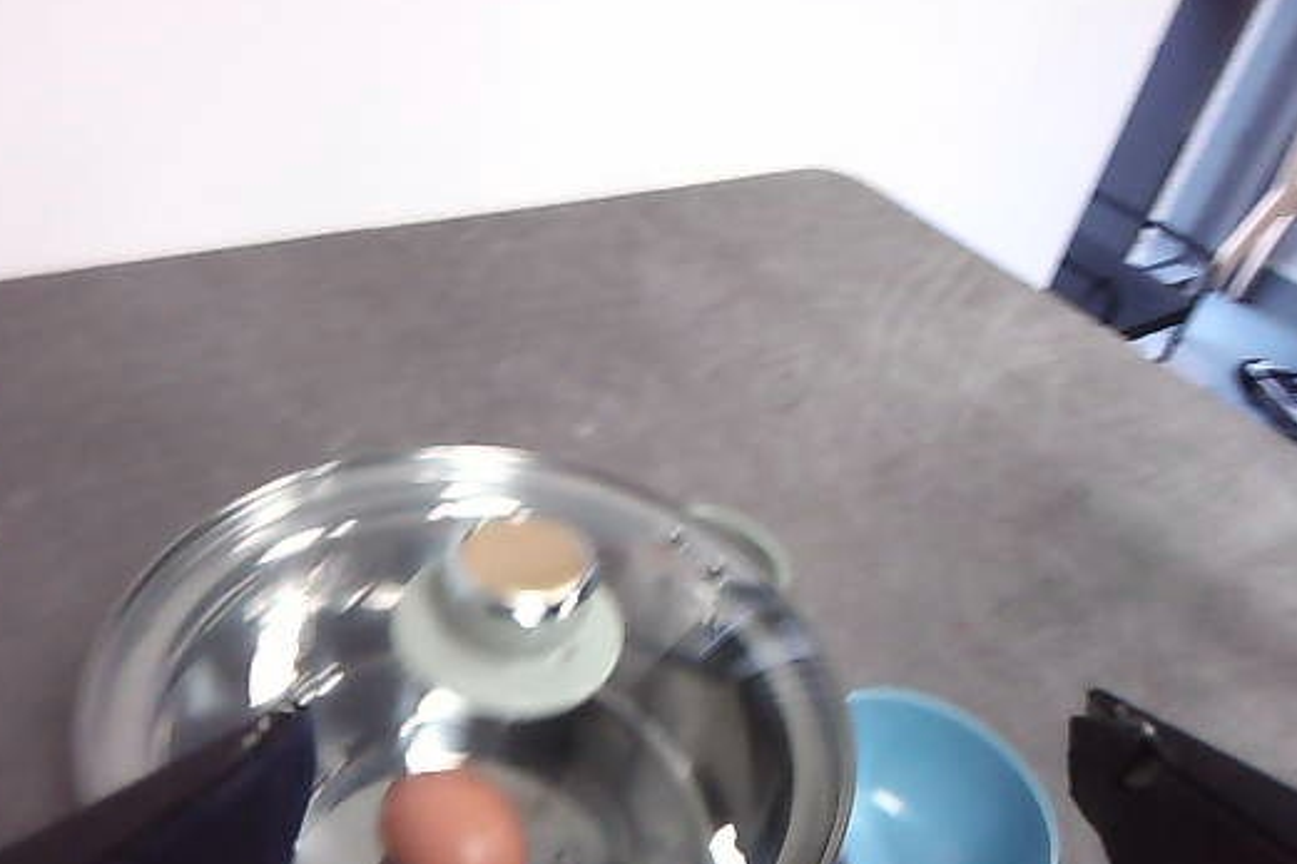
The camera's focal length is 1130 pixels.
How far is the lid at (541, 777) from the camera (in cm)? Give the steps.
True size: about 23.5 cm
Opposite edges: (91, 660), (836, 854)
Size in the image = sqrt((836 - 91)^2 + (854 - 660)^2) = 770 px
Depth = focal length * true size / size in the image = 1130 * 23.5 / 770 = 34.5 cm
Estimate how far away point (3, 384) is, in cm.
64.5
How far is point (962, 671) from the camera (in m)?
0.630
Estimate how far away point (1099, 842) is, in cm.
9.4
